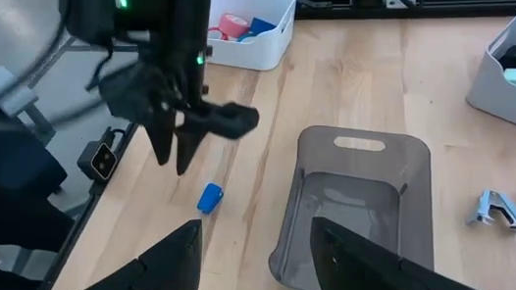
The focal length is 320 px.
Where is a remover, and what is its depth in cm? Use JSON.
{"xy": [501, 208], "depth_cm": 34.9}
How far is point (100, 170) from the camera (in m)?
0.468
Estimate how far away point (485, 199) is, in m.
0.357
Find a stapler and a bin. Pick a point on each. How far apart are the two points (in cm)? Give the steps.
Stapler: pixel (210, 197), depth ≈ 41.8 cm
Bin: pixel (356, 210), depth ≈ 39.6 cm
Gap in the image plane ≈ 18.4 cm
Depth gap = 41.8 − 39.6 = 2.2 cm
Total distance = √(gap in the image plane² + depth gap²) = √(18.4² + 2.2²) = 18.5 cm
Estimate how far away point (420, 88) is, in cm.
49.2
